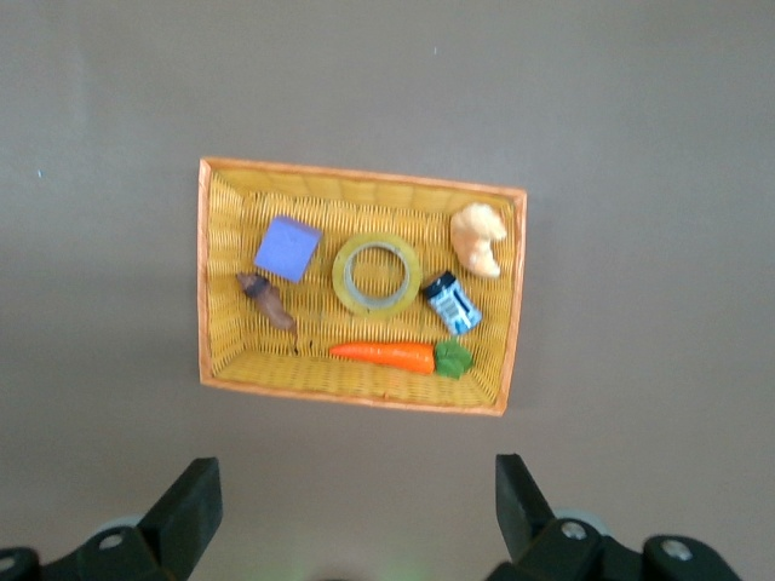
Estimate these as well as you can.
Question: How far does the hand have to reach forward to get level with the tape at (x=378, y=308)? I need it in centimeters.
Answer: 44.1 cm.

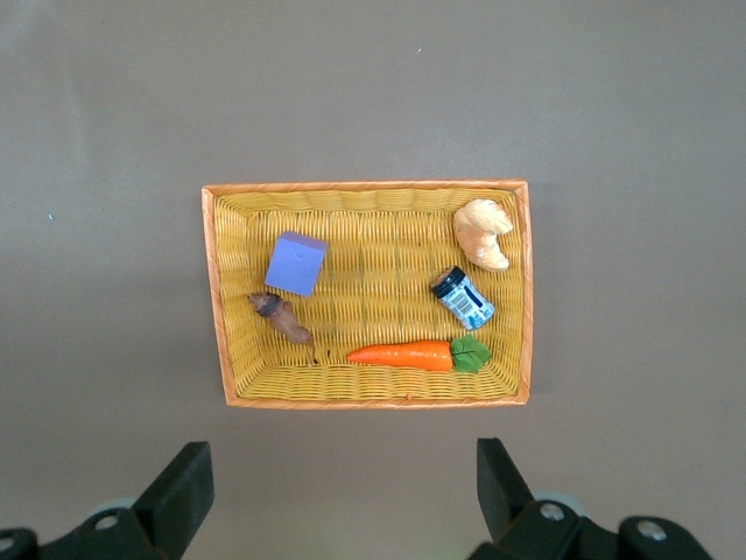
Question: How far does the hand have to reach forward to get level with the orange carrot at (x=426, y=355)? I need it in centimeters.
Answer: 43.1 cm.

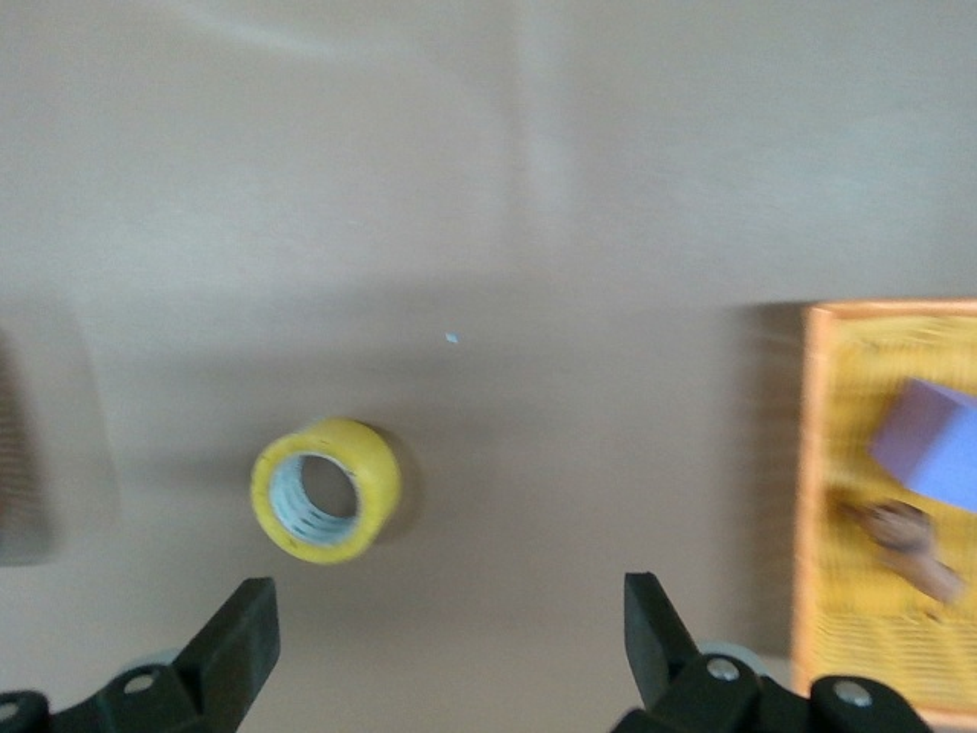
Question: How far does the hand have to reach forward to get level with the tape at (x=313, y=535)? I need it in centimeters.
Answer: 27.9 cm.

